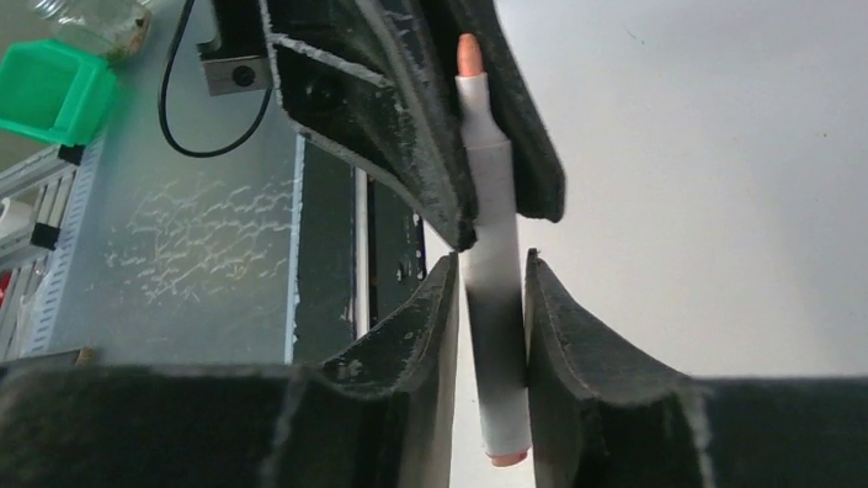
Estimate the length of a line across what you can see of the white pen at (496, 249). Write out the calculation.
Actual size ≈ 1.1 cm
Edge pixels: (465, 251), (517, 248)
Size in the image = √((517 - 465)² + (251 - 248)²) = 52 px
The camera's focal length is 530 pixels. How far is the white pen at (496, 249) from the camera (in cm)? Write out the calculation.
Depth = focal length × actual size / size in the image = 530 × 1.1 / 52 = 11.2 cm
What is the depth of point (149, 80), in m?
0.700
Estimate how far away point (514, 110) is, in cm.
10.6
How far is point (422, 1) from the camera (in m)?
0.115
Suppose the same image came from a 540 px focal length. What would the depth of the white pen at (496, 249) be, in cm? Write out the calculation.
Depth = focal length × actual size / size in the image = 540 × 1.1 / 52 = 11.4 cm
